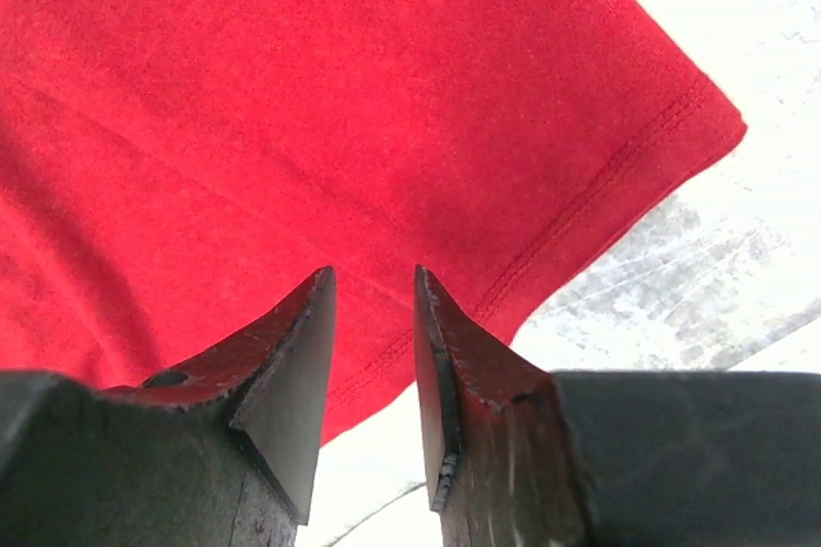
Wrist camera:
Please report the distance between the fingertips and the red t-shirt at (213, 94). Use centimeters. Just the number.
8.0
